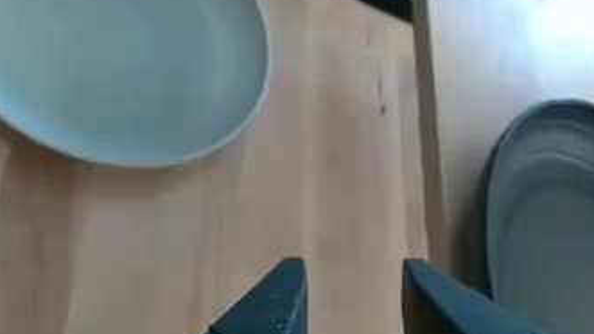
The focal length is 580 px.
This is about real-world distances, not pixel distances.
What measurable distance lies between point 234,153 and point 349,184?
91mm

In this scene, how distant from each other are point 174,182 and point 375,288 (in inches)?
6.08

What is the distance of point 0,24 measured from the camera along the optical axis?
33.0 cm

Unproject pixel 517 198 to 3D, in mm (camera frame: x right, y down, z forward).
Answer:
(98, 14, 255)

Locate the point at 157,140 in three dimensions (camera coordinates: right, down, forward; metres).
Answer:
(-0.083, -0.015, 0.351)

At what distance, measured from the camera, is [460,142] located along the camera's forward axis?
0.860 feet

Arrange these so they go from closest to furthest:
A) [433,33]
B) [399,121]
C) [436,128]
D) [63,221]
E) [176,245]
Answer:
[436,128] < [433,33] < [63,221] < [176,245] < [399,121]

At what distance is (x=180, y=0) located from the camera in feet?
1.32

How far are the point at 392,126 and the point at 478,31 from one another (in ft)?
0.56

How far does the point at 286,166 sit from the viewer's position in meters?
0.40

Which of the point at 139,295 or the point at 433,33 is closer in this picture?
the point at 433,33

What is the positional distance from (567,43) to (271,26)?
0.675 ft

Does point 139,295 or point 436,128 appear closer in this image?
point 436,128

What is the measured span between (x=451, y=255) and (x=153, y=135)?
0.649ft

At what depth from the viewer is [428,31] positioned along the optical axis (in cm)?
28.2

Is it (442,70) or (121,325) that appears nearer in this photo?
(442,70)

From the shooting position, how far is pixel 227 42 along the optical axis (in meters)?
0.41

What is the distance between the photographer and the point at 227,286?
1.120 ft

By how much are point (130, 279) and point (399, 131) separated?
0.25 m

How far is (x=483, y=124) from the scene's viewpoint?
27.5 centimetres

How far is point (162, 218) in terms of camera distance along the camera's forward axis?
33.6 cm

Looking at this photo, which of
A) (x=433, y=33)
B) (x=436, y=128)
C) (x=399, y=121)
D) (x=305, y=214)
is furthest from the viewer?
(x=399, y=121)

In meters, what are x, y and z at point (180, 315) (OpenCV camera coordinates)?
(-0.064, 0.082, 0.320)
